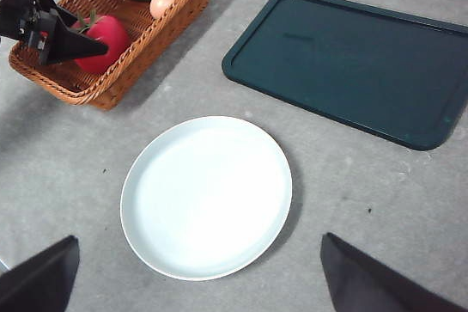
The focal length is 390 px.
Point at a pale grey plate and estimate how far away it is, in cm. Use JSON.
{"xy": [206, 198], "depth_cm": 41.3}
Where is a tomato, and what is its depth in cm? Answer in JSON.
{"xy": [109, 34], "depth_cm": 50.1}
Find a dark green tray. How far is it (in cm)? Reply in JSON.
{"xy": [348, 64], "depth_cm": 44.8}
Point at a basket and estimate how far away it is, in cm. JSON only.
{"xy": [134, 61], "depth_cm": 50.0}
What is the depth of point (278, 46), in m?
0.49
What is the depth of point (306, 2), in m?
0.52
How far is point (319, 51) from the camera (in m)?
0.47
